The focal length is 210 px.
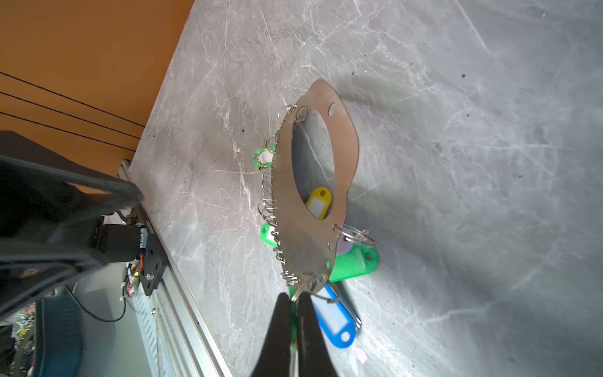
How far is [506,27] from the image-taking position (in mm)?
147

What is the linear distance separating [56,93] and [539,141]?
2.531ft

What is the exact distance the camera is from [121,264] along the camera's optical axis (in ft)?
1.488

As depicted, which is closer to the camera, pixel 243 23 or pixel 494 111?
pixel 494 111

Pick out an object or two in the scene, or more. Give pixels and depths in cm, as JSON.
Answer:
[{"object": "yellow tag", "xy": [319, 202], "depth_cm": 18.8}]

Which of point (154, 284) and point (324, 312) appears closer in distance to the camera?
point (324, 312)

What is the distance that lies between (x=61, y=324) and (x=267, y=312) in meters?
0.622

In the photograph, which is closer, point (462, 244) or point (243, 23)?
point (462, 244)

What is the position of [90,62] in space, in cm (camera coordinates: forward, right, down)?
(48.0, -46.2, -25.5)

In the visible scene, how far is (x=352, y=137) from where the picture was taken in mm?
184

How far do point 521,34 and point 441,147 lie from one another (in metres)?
0.083

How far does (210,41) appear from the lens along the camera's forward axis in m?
0.416

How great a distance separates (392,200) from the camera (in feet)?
0.549

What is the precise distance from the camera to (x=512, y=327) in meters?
0.119

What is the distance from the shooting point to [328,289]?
0.556 ft

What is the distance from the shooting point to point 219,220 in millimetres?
290

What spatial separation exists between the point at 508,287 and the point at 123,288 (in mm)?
576

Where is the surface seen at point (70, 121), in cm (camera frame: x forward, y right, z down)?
(49.9, -52.9, -13.4)
